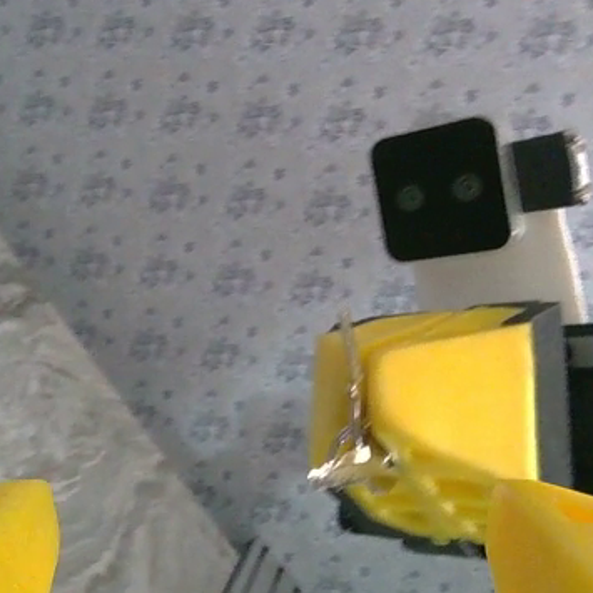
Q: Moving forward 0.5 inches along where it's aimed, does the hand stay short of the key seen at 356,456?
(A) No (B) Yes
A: B
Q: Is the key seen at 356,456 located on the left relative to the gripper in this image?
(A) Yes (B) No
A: B
